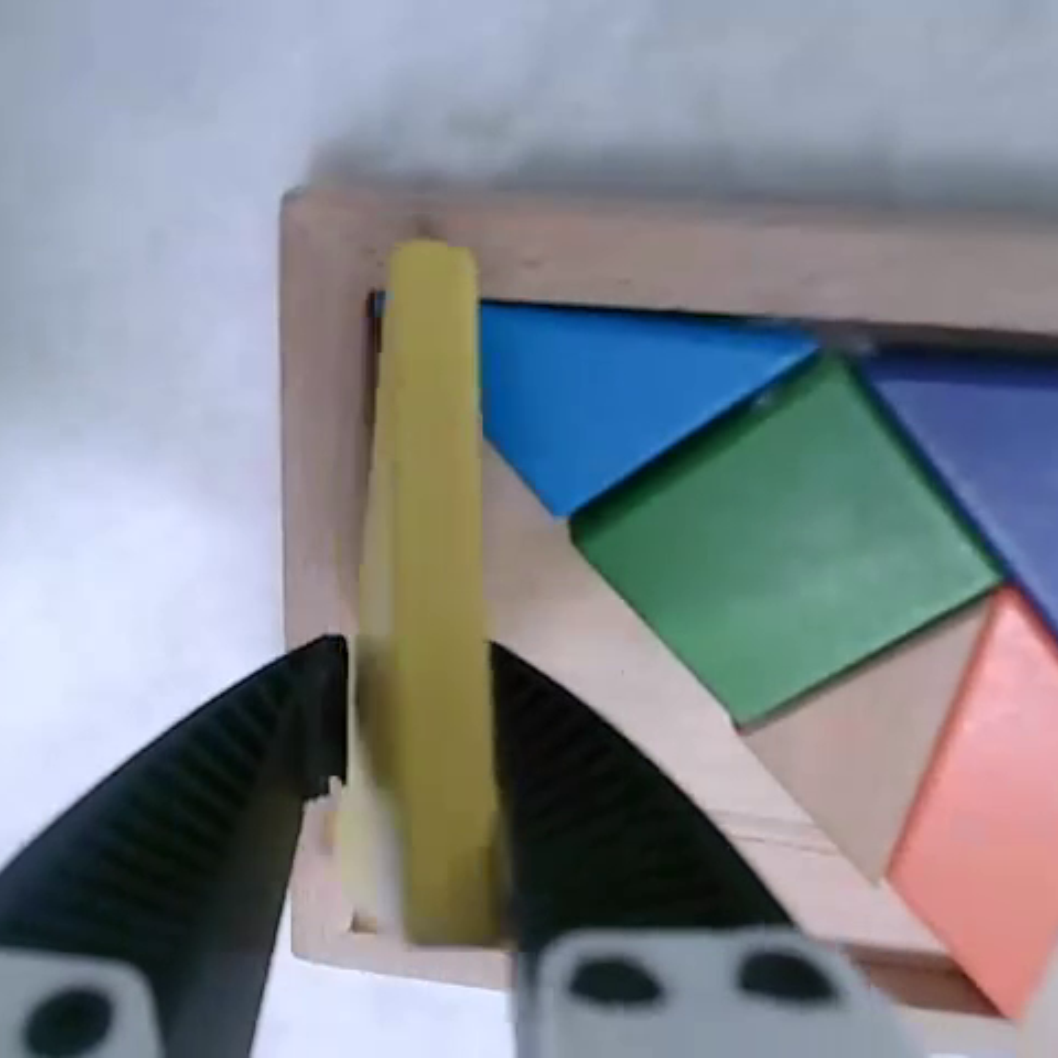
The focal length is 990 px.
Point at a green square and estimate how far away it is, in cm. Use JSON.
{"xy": [785, 545], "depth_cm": 12.1}
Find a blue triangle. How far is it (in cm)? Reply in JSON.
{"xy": [594, 391], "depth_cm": 11.7}
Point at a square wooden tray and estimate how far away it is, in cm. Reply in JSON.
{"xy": [849, 274], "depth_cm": 10.8}
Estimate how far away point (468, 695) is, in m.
0.097
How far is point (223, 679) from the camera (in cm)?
15.1
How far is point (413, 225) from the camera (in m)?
0.112
